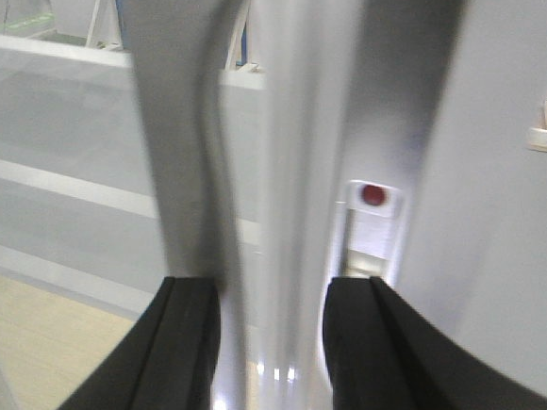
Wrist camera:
distance from camera to the spot at pixel (361, 43)? (Unit: centimetres) No need to be exact. Don't use digits. twelve centimetres
Which of the spot at pixel (455, 108) or the spot at pixel (283, 197) is the shorter distance from the camera? the spot at pixel (455, 108)
Estimate the distance that separates the spot at pixel (283, 197) and the spot at pixel (455, 108). (Unit: centimetres) No need to be exact. Don't use digits. six centimetres
is the spot at pixel (222, 41) more distant from the lens than the spot at pixel (241, 363)
(Y/N) N
I'd like to know the distance between the spot at pixel (222, 41) and the spot at pixel (361, 43). (Unit: centimetres) No need to be exact. Don't use digits. four centimetres
distance from camera to the spot at pixel (473, 23)? (Unit: centimetres) No need to be exact. Don't use digits. eleven centimetres
Say whether the spot at pixel (307, 30) is located less than 17 centimetres from the camera that shot this. (Y/N) Y
